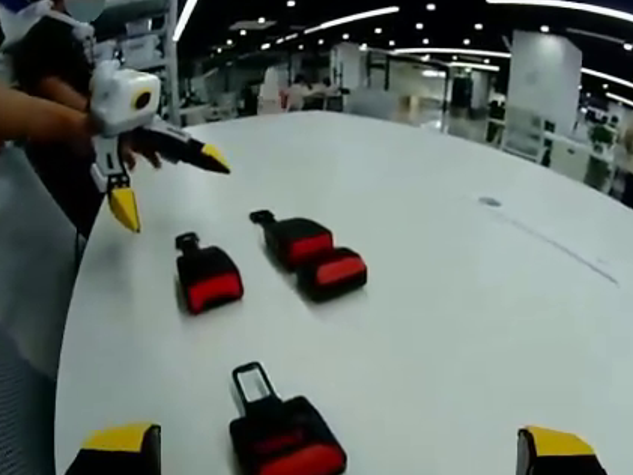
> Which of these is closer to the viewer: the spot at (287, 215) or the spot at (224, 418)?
Going with the spot at (224, 418).
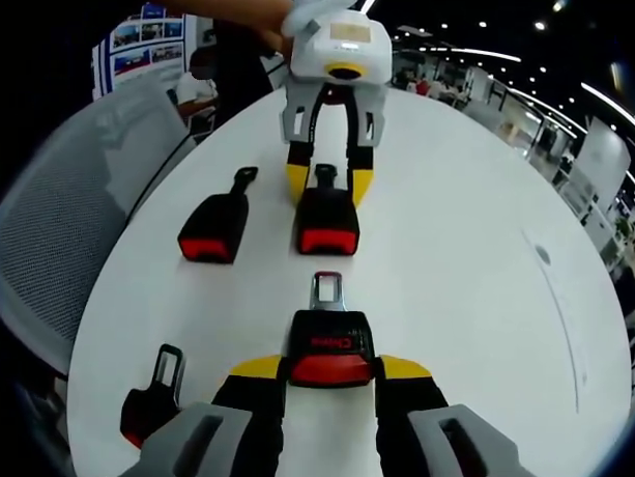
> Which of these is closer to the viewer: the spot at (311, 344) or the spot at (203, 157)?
Going with the spot at (311, 344).
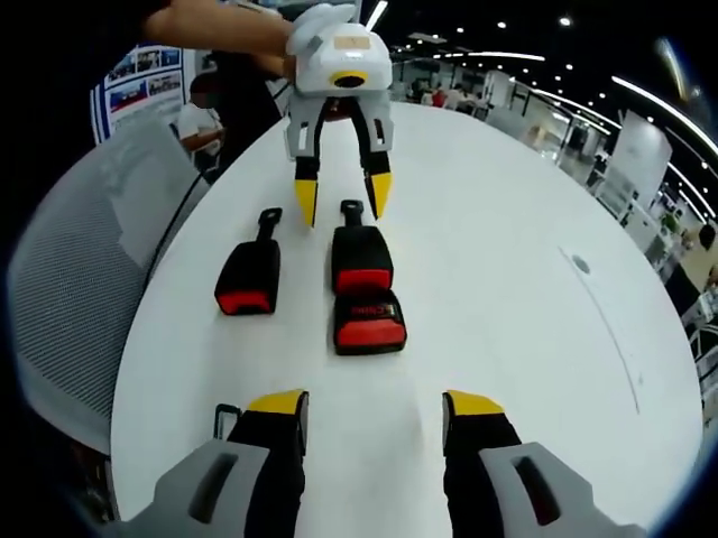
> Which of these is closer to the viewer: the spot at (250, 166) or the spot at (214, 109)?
Going with the spot at (250, 166).
